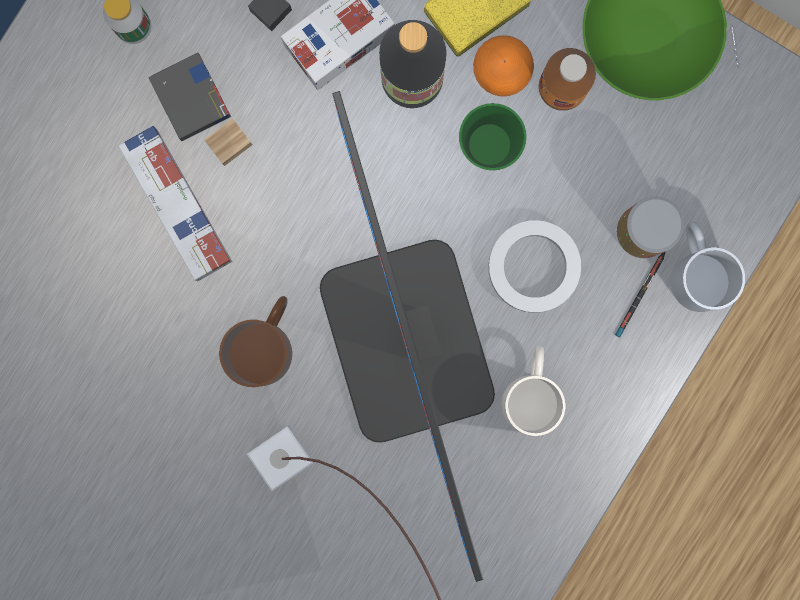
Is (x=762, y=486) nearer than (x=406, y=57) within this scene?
No

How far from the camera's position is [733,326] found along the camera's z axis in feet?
10.843

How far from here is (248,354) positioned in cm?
238.6

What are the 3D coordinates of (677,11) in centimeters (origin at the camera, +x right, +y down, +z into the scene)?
(33.9, -35.2, 239.6)

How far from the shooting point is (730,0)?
3323mm

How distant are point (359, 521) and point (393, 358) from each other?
0.664 ft

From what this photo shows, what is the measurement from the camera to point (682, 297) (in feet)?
7.663

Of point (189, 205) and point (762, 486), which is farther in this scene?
point (762, 486)

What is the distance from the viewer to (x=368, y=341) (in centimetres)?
238.0

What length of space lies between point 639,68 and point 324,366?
1.735ft

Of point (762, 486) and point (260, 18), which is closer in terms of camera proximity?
point (260, 18)

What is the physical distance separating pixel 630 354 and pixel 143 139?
25.36 inches

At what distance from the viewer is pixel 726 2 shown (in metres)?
3.323

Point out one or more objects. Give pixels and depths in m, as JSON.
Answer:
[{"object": "mug", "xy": [534, 401], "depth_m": 2.383}, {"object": "block", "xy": [228, 142], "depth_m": 2.367}]

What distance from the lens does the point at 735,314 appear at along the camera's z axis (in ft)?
10.845

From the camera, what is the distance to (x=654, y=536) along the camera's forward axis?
329.4 centimetres

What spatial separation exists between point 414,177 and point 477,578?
0.630m

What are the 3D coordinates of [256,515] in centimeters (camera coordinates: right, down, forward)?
(-17.4, 26.2, 238.3)
